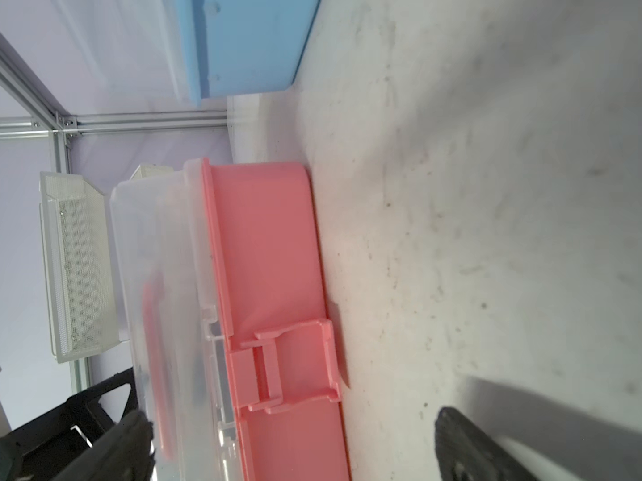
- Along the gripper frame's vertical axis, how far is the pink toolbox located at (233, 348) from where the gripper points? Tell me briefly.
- You'd move 0.044m down.
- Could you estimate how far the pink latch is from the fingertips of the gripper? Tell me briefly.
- 0.099m.
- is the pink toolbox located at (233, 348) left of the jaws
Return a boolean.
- true
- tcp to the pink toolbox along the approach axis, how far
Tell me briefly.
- The pink toolbox: 0.081m.
